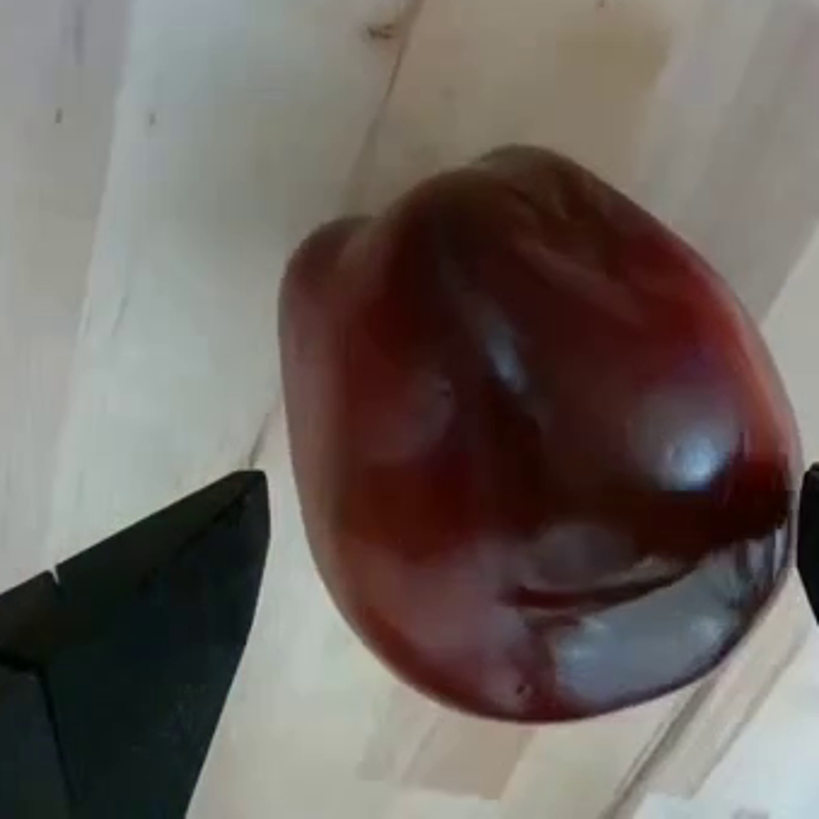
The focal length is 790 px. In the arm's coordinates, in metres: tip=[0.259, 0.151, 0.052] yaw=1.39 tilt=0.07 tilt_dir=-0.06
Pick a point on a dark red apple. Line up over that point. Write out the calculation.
Dark red apple: at (527, 433)
Where the gripper would land: (549, 512)
Error right in the image ≈ -0.004 m
Error up in the image ≈ 0.018 m
Image right, in the arm's axes = (cos(yaw), sin(yaw)) = (cos(1.39), sin(1.39)) = (0.180, 0.984)
Image up, in the arm's axes = (-sin(yaw), cos(yaw)) = (-0.984, 0.180)
Move = error right * image right + error up * image up = -0.004 * (0.180, 0.984) + 0.018 * (-0.984, 0.180) = (-0.018, -0.001) m
New position = tip + move = (0.259, 0.151) + (-0.018, -0.001) = (0.241, 0.150) m
Distance to move = sqrt((-0.018)^2 + (-0.001)^2) = 0.018 m
Lined up before the move (within 0.02 m)? 0.018 < 0.02, so yes
